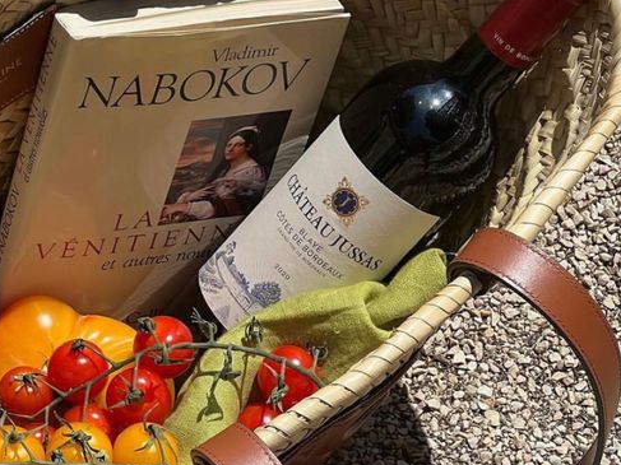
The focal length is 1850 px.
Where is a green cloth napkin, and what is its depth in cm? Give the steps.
Position in the image: (307, 328)
Opposite edges: (165, 422), (443, 261)
Size in the image = √((443 - 165)² + (422 - 261)²) = 321 px
Actual size ≈ 16.0 cm
Depth = focal length × actual size / size in the image = 1850 × 16.0 / 321 = 92.2 cm
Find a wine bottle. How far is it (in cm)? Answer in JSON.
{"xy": [394, 154], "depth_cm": 92.5}
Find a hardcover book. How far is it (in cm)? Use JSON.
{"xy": [161, 135], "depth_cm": 96.8}
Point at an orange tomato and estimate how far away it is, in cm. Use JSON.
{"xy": [46, 335], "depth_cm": 99.1}
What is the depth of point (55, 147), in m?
0.948
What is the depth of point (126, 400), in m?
0.934
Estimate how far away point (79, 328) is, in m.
1.003
